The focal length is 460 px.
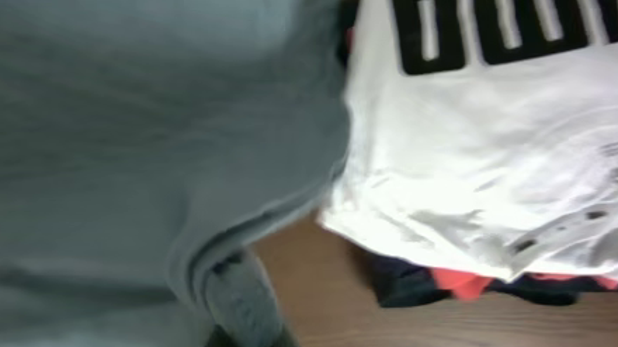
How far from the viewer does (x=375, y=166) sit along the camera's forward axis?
32.6 centimetres

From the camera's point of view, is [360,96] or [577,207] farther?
[577,207]

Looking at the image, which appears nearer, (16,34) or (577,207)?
(577,207)

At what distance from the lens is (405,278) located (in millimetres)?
347

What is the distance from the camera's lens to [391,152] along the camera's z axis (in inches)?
12.86

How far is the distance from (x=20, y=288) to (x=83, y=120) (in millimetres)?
150

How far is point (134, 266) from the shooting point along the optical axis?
35.3 centimetres

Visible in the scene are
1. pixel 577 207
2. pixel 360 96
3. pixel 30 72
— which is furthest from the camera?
pixel 30 72

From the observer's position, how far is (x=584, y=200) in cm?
35.3

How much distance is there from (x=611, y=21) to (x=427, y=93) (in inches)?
5.79

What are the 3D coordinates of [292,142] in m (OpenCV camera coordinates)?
(-0.014, -0.024, 0.361)

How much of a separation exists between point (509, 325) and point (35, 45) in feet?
1.563

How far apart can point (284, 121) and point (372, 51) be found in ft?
0.288

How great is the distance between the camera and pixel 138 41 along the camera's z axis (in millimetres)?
387

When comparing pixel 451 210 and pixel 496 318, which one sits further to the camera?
pixel 496 318

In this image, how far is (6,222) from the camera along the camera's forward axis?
354mm

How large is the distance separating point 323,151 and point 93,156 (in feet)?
0.644

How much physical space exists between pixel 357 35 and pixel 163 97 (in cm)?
17.0

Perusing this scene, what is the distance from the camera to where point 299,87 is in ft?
1.231

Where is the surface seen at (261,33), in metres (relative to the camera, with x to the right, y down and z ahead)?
(-0.041, -0.121, 0.392)

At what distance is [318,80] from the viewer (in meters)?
0.372

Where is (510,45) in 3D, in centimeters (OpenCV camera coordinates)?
(14.3, -9.2, 34.5)

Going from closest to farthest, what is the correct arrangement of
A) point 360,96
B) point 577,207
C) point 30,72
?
1. point 360,96
2. point 577,207
3. point 30,72
